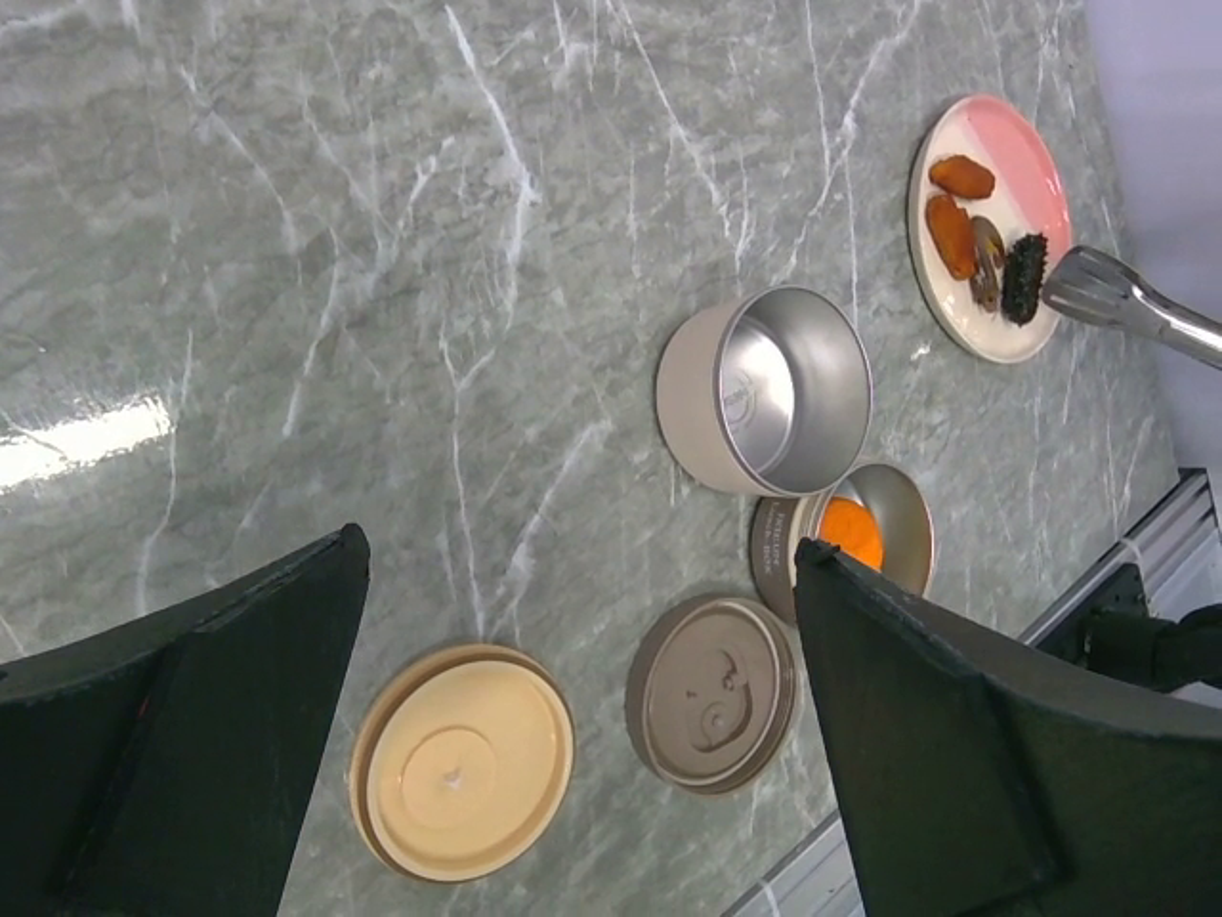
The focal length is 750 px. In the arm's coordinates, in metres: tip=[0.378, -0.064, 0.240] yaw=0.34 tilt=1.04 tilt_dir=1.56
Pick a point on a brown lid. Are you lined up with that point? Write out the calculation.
Brown lid: pixel (711, 682)
Spot straight below the gripper: (348, 526)
Gap right in the picture ≈ 0.212 m
Gap up in the picture ≈ -0.092 m
Picture right, in the arm's axes = (cos(yaw), sin(yaw)) = (cos(0.34), sin(0.34)) = (0.943, 0.333)
Picture up, in the arm's axes = (-sin(yaw), cos(yaw)) = (-0.333, 0.943)
Move = gap right · picture right + gap up · picture up = 0.212 · (0.943, 0.333) + (-0.092) · (-0.333, 0.943) = (0.231, -0.016) m
Target = tip + move = (0.378, -0.064) + (0.231, -0.016) = (0.609, -0.080) m
Length of the move = √(0.231² + (-0.016)²) = 0.232 m
Lined up (within 0.02 m)? 0.232 ≥ 0.02, so no
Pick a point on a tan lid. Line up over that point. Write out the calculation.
Tan lid: pixel (464, 744)
Spot straight below the gripper: (348, 526)
Gap right in the picture ≈ 0.057 m
Gap up in the picture ≈ -0.105 m
Picture right, in the arm's axes = (cos(yaw), sin(yaw)) = (cos(0.34), sin(0.34)) = (0.943, 0.333)
Picture up, in the arm's axes = (-sin(yaw), cos(yaw)) = (-0.333, 0.943)
Move = gap right · picture right + gap up · picture up = 0.057 · (0.943, 0.333) + (-0.105) · (-0.333, 0.943) = (0.089, -0.080) m
Target = tip + move = (0.378, -0.064) + (0.089, -0.080) = (0.467, -0.144) m
Length of the move = √(0.089² + (-0.080)²) = 0.120 m
Lined up already (within 0.02 m)? 0.120 ≥ 0.02, so no
